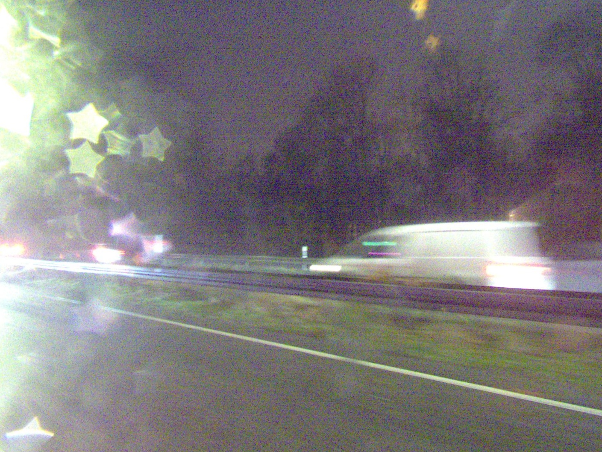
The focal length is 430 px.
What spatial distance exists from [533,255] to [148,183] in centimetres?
3040

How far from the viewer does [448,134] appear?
28.5 metres

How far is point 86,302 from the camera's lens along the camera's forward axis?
32.3ft

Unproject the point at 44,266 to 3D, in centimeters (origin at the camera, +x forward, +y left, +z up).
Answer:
(1472, 913, -141)

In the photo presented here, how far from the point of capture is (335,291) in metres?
7.01

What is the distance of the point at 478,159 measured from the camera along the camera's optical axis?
28904 millimetres

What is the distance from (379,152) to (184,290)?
46.2m

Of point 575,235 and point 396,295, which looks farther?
point 575,235

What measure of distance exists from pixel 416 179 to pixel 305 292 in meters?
26.5

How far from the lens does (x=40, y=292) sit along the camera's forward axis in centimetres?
1166

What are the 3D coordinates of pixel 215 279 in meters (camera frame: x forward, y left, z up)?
(8.86, 1.80, -1.09)

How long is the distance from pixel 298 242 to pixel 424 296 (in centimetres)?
1962

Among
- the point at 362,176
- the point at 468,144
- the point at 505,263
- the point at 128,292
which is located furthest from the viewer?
the point at 362,176

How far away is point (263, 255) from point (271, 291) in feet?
59.6

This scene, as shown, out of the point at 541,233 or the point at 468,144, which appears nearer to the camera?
the point at 541,233

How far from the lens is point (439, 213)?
3139 centimetres

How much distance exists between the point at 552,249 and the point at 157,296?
8.12 metres

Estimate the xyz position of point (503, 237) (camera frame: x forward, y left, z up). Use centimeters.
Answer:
(827, -382, -22)

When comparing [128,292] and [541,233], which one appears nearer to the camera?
[541,233]

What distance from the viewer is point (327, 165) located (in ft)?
99.9

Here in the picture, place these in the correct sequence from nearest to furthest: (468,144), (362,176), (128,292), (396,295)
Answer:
(396,295), (128,292), (468,144), (362,176)

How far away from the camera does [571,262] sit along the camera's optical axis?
7.55 metres

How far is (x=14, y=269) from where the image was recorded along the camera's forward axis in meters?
16.8
